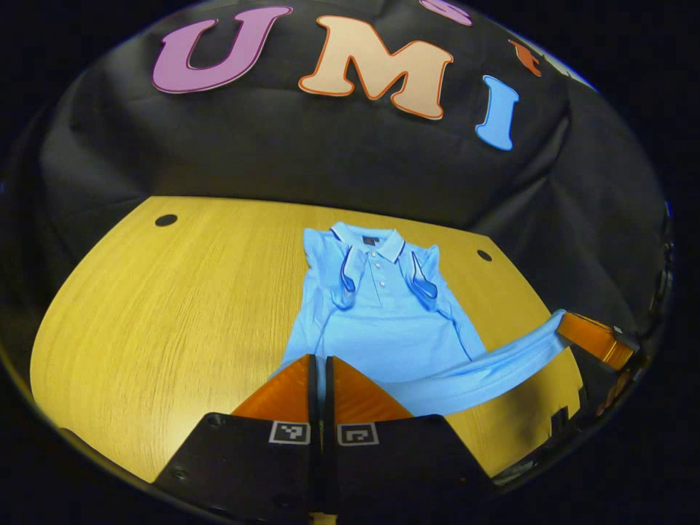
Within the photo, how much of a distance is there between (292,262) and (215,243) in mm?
152

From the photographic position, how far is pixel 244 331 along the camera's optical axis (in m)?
0.26

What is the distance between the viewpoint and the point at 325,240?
1.432 ft

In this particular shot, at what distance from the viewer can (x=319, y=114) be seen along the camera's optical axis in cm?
38.2

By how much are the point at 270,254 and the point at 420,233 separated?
1.267ft

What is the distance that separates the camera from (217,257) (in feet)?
1.13

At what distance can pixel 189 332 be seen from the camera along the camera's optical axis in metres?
0.23

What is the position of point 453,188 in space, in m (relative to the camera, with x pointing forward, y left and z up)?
(0.573, -0.290, 0.231)

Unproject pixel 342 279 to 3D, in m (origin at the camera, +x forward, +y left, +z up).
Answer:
(0.349, 0.011, -0.029)

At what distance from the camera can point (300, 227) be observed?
47.5cm

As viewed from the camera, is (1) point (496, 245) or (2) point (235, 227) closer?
(2) point (235, 227)

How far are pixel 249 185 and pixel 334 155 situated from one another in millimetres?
210

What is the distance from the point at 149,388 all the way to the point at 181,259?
0.809 feet

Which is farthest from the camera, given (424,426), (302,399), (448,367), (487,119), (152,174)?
(487,119)

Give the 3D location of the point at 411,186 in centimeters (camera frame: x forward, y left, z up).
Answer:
(56.0, -16.3, 22.2)

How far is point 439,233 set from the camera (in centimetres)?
62.0

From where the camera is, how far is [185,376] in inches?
7.18

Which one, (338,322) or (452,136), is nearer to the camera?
(338,322)

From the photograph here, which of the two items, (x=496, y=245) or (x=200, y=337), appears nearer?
(x=200, y=337)

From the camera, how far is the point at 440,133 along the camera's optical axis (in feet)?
1.48

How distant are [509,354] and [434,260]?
0.869 feet

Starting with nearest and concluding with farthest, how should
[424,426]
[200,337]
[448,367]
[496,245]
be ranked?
[424,426]
[200,337]
[448,367]
[496,245]

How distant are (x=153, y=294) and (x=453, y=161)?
70.7cm
